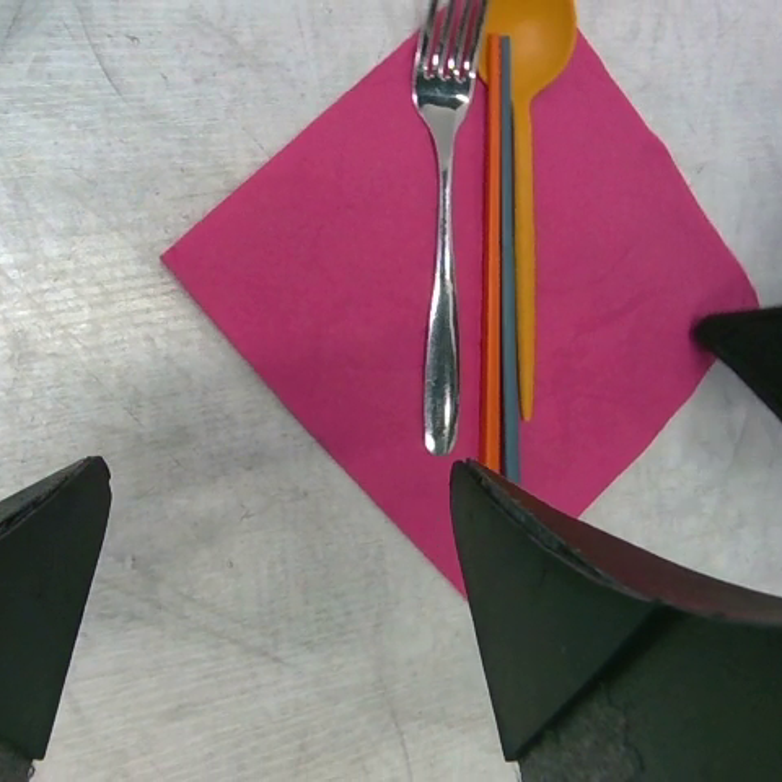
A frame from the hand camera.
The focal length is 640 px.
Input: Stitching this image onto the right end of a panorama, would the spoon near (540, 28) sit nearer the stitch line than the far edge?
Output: no
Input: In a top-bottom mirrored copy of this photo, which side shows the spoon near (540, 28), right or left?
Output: right
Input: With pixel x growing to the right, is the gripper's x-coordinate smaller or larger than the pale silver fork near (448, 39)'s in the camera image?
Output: smaller
